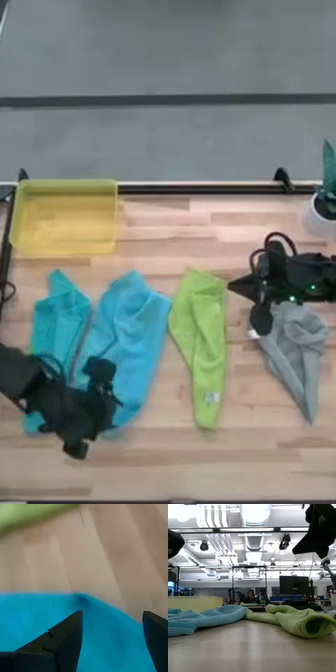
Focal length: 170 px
please estimate depth for point (14, 601)
Answer:
approximately 18.0 cm
With point (97, 664) as zero, what's the depth of point (166, 540)?
Answer:
approximately 2.7 cm
So how far is point (167, 643) from point (132, 603)?
Answer:
approximately 8.9 cm
Looking at this photo, is point (165, 548) or point (167, 643) farther from where the picture was taken?
Answer:
point (165, 548)
Q: distance between point (97, 664) and point (166, 540)?
Answer:
approximately 14.5 cm
Camera distance of point (132, 603)?
Answer:
approximately 16.0 cm
Where along the depth axis is point (2, 651), counting from the camera?
Answer:
approximately 16.6 cm
need distance point (14, 601) to point (165, 548)
Answer:
approximately 16.9 cm
